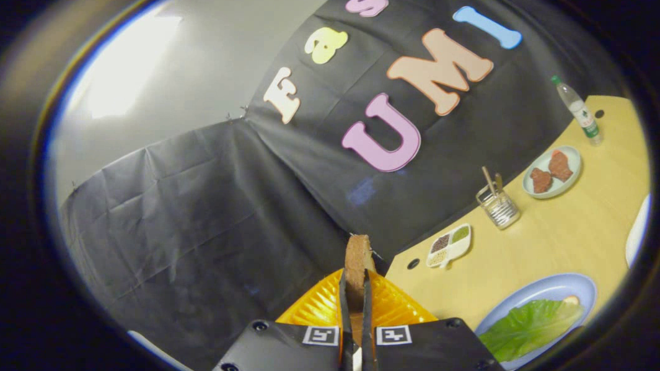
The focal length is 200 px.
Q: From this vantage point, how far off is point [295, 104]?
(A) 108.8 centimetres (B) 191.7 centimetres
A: (A)
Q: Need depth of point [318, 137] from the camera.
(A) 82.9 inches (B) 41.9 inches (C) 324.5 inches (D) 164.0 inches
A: (B)
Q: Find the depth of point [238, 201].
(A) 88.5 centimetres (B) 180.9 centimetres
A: (A)
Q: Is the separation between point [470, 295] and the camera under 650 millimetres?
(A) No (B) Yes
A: (B)
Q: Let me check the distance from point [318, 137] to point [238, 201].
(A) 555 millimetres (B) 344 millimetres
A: (A)
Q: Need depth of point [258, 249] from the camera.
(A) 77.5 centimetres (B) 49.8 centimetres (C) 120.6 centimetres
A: (A)
